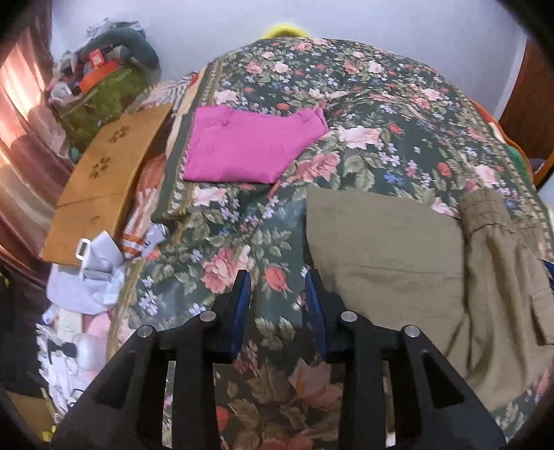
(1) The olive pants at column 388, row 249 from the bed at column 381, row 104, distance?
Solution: It's about 24.4 centimetres.
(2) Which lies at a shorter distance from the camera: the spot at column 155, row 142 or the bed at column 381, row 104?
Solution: The bed at column 381, row 104 is closest.
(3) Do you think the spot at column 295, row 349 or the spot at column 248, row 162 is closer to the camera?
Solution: The spot at column 295, row 349 sits closer.
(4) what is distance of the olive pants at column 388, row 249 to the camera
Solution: 14.5 centimetres or so.
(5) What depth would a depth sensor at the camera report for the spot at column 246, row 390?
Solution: Estimated at 11.8 centimetres.
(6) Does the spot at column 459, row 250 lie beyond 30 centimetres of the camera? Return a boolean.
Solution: False
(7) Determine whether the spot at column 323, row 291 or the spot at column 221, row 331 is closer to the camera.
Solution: That would be the spot at column 221, row 331.
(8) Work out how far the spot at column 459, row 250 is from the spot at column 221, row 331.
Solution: I get 20.7 centimetres.
